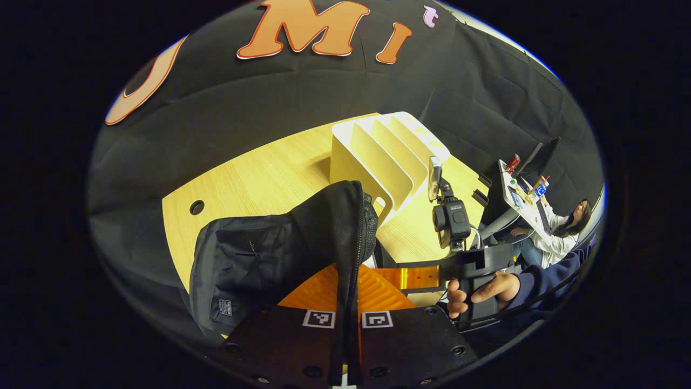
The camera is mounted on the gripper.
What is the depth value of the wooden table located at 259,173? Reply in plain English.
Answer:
Estimated at 20 inches.
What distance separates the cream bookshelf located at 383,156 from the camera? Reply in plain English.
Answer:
The depth is 16 inches.
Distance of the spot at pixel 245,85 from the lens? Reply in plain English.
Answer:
Roughly 13 inches from the viewpoint.
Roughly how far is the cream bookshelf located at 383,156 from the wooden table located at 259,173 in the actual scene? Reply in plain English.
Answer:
I get 15 inches.
